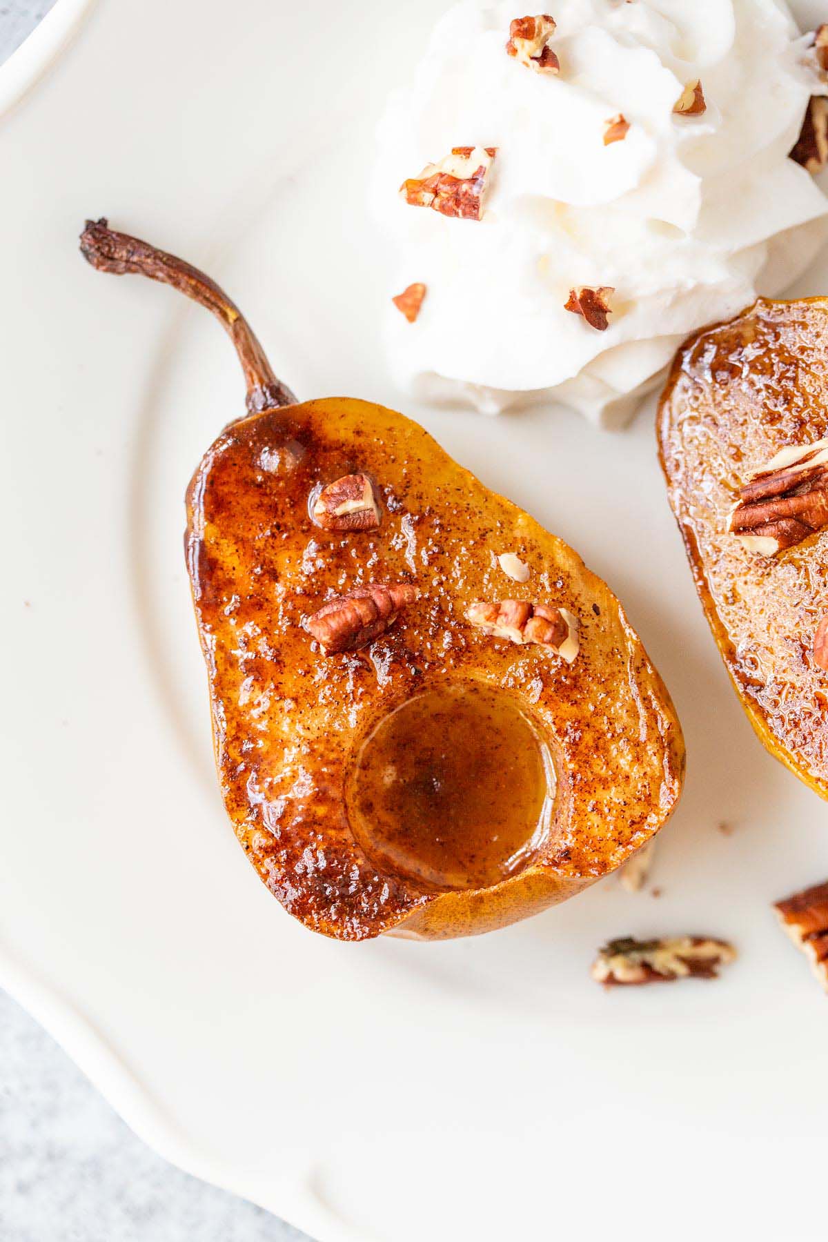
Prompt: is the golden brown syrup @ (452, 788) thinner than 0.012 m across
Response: Nope.

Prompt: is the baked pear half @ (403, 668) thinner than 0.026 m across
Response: Nope.

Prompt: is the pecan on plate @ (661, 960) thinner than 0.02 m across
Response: Yep.

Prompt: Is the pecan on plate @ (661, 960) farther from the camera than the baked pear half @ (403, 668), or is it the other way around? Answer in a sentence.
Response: As for the pecan on plate @ (661, 960) and the baked pear half @ (403, 668), the farther away is the pecan on plate.

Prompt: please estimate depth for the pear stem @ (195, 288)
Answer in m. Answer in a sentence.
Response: The z-distance from the camera to the pear stem @ (195, 288) is 0.206 m.

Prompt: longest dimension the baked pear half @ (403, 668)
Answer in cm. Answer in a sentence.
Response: Physically, the baked pear half @ (403, 668) is about 10.8 cm in length.

